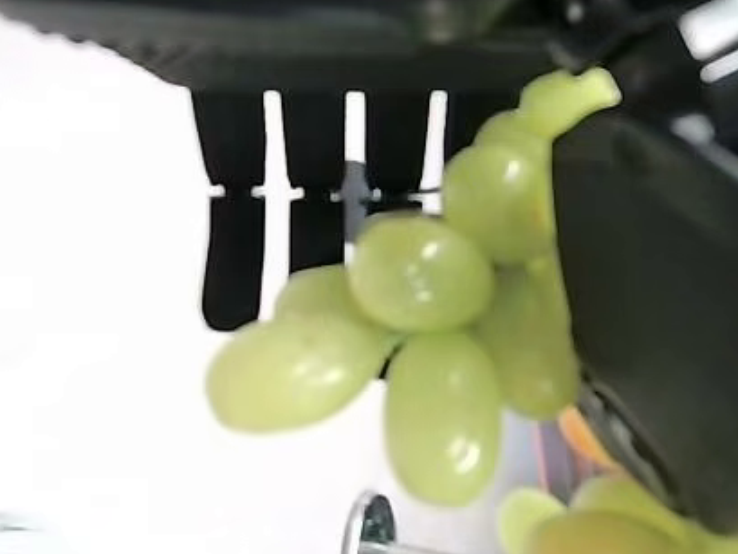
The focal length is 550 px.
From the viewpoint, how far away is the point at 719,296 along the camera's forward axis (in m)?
0.054

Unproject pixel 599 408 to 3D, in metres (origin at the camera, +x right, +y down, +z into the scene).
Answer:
(0.032, 0.018, 0.077)

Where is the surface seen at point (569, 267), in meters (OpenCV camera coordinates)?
(0.025, -0.001, 0.070)

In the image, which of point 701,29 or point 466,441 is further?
point 466,441

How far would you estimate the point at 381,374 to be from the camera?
96 mm

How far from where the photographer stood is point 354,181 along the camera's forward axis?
5.61 inches

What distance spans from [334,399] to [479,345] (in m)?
0.024

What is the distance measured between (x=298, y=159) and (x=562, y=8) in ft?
0.260

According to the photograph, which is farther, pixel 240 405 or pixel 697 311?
pixel 240 405

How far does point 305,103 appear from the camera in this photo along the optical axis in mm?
110

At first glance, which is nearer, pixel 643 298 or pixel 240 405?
pixel 643 298

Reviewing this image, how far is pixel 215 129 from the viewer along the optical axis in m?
0.112

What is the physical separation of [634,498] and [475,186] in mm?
51

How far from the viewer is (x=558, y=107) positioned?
0.086 metres

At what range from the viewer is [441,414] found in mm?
83

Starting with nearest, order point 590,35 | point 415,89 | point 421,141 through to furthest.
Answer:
point 590,35 → point 415,89 → point 421,141

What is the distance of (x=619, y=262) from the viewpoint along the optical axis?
0.062m

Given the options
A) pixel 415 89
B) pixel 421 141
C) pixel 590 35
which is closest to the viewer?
pixel 590 35

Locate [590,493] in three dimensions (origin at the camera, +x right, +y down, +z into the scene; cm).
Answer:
(3.4, 3.3, 8.6)

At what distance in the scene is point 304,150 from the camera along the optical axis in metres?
0.120

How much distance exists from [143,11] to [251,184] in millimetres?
71

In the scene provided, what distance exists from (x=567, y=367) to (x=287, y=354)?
41 mm

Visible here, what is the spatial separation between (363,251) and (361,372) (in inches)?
0.76
